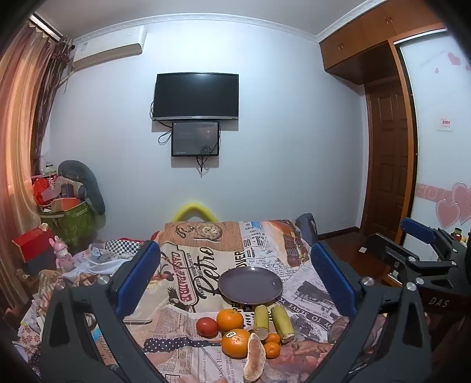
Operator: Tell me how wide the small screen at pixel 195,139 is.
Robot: 0.40 meters, roughly.
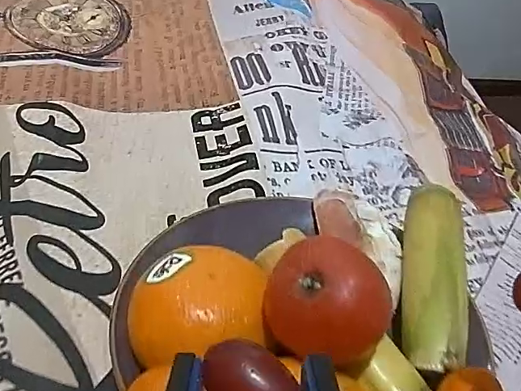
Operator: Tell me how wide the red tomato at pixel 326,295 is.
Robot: 0.05 meters, roughly.
